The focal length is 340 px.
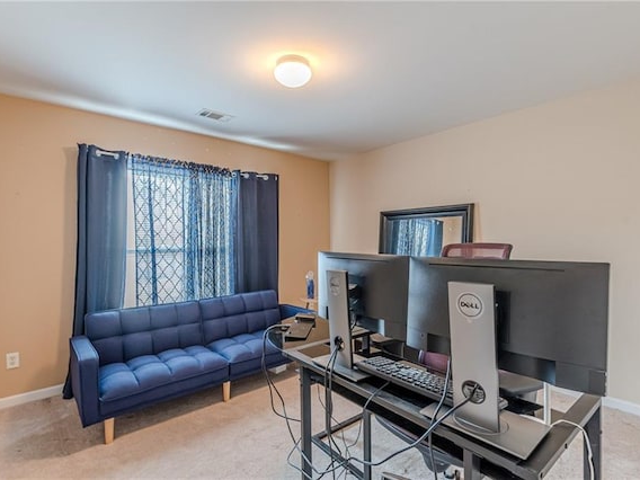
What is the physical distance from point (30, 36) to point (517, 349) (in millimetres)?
2812

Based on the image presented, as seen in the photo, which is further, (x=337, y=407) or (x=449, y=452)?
(x=337, y=407)

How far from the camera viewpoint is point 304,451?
1.64 m

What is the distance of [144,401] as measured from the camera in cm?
233

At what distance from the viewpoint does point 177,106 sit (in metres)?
2.88

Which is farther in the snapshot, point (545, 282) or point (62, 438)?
point (62, 438)

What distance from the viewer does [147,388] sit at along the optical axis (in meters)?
2.30

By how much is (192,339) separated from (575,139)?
3.68m

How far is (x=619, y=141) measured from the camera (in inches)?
100

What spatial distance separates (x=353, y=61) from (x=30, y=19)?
1.79 meters

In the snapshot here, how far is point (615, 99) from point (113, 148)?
13.7 feet

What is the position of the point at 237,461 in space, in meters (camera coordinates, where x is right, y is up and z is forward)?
(-0.49, -1.32, 2.00)

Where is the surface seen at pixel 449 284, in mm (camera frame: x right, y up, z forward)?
(391, -135, 1018)

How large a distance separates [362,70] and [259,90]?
0.81 meters

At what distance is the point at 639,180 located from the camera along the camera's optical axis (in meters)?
2.46

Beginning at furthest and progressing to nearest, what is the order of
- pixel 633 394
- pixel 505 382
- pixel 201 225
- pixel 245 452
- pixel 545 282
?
pixel 201 225 > pixel 633 394 > pixel 245 452 > pixel 505 382 > pixel 545 282

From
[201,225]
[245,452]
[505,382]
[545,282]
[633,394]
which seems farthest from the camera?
[201,225]

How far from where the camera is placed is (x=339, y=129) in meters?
3.51

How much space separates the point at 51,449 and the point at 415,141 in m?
4.12

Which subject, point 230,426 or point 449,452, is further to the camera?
point 230,426

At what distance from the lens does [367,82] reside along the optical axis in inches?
98.5

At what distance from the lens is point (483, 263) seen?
103cm

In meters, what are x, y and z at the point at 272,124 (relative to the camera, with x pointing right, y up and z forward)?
(-0.48, 1.15, 3.36)
